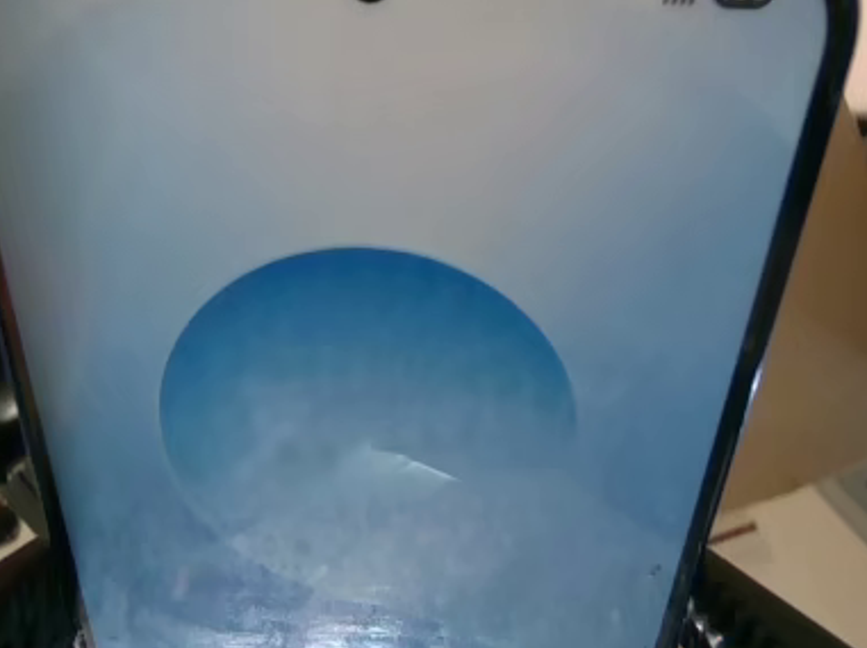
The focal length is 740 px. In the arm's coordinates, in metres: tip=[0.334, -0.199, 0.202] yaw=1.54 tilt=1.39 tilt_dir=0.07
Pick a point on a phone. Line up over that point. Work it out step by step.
Phone: pixel (387, 155)
Spot straight below the gripper: (368, 580)
Offset right in the picture ≈ 0.027 m
Offset up in the picture ≈ 0.012 m
Picture right, in the arm's axes = (cos(yaw), sin(yaw)) = (cos(1.54), sin(1.54)) = (0.031, 1.000)
Picture up, in the arm's axes = (-sin(yaw), cos(yaw)) = (-1.000, 0.031)
Move = offset right · picture right + offset up · picture up = 0.027 · (0.031, 1.000) + 0.012 · (-1.000, 0.031) = (-0.011, 0.027) m
Goal = tip + move = (0.334, -0.199) + (-0.011, 0.027) = (0.323, -0.172) m
Length of the move = √((-0.011)² + 0.027²) = 0.029 m
Lined up before the move (within 0.02 m)? 0.029 ≥ 0.02, so no
